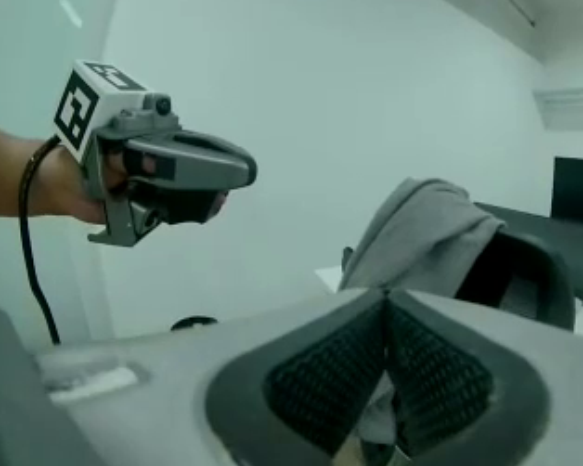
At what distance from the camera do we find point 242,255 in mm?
1767

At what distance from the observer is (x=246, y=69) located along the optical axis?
147.1 centimetres

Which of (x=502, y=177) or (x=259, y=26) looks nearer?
(x=259, y=26)

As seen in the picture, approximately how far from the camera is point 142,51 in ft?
4.235

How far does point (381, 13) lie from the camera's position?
1.571 m

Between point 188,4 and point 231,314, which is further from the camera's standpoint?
point 231,314

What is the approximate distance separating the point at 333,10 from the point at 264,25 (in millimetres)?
506

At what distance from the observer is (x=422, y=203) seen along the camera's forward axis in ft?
1.019

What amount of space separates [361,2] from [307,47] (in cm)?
59.0

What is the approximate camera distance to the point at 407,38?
1686 millimetres

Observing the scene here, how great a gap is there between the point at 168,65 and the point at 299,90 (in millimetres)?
765

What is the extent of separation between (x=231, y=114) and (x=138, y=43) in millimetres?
633

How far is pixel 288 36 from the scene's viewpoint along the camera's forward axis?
1468 millimetres

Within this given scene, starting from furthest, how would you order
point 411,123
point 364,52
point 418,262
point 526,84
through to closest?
point 526,84 > point 411,123 > point 364,52 > point 418,262

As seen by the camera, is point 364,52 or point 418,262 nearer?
point 418,262

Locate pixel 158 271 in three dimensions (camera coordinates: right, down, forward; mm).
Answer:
(-734, 234, 1646)

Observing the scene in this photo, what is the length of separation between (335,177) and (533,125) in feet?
9.917

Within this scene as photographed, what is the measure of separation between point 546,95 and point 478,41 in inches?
58.91

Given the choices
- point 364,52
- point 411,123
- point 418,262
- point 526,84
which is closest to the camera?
point 418,262

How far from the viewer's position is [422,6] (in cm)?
163.1

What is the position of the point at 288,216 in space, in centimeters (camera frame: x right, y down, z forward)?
(-1.8, -10.1, 179.3)

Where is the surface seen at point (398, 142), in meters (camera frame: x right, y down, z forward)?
(0.776, -0.661, 1.903)

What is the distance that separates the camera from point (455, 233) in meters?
0.258
